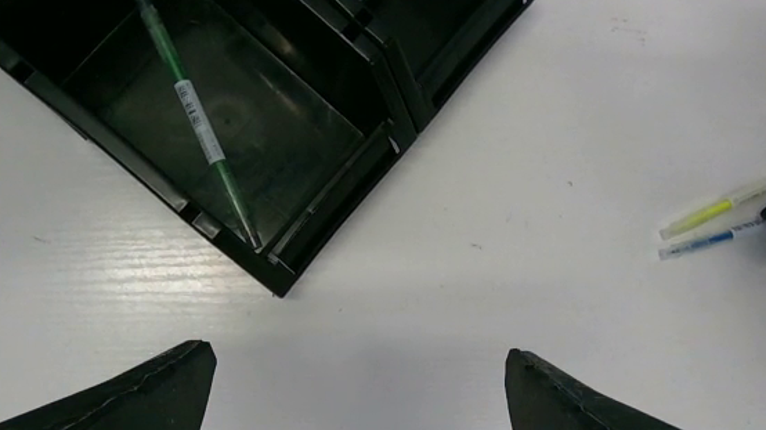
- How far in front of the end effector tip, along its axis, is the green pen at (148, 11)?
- Approximately 9.1 inches.
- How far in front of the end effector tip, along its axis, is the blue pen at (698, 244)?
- Approximately 7.3 inches.
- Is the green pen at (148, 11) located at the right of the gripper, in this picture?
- No
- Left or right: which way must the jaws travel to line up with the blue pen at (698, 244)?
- Looks like right.
